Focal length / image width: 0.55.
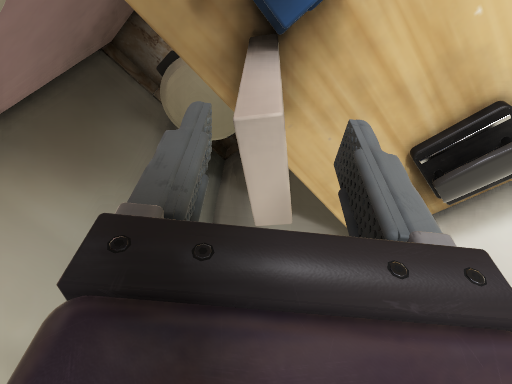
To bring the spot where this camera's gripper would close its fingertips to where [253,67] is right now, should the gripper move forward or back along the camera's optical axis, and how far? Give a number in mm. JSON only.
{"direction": "forward", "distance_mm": 82}

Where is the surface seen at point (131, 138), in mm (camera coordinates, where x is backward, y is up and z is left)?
(-899, 166, 386)

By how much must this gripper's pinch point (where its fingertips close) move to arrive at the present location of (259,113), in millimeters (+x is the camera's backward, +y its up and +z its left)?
(-19, 17, 9)

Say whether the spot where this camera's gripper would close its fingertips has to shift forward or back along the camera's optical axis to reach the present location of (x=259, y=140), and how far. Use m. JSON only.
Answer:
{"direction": "forward", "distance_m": 0.028}

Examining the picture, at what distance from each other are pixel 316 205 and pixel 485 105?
388 millimetres

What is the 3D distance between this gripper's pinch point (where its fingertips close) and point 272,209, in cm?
7.9

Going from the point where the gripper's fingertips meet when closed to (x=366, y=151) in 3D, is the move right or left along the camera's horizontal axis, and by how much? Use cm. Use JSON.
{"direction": "right", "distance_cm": 3.5}

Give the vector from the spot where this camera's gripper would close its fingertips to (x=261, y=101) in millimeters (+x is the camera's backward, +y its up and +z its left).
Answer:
(-31, 27, 7)

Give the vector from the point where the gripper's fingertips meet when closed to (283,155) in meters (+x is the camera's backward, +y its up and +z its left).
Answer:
(-0.034, -0.006, -0.007)

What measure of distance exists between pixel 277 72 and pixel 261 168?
7.8 cm

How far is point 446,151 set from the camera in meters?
0.373

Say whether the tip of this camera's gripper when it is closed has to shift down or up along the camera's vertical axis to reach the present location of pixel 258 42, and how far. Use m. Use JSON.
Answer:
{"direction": "up", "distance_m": 0.118}

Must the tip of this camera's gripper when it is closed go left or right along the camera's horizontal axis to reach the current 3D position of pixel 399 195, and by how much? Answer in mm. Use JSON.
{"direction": "right", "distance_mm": 38}

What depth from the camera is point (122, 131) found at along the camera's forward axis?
2.901 ft

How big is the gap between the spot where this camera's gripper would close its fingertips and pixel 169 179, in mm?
74

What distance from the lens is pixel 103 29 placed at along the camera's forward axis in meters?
0.820

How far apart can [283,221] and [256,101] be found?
9.3 centimetres

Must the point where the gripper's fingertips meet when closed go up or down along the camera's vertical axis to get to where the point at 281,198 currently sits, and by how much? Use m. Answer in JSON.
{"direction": "down", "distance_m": 0.034}

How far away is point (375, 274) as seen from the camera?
6.3 centimetres

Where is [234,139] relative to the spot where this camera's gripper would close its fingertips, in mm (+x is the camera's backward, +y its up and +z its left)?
(-1141, 204, 106)
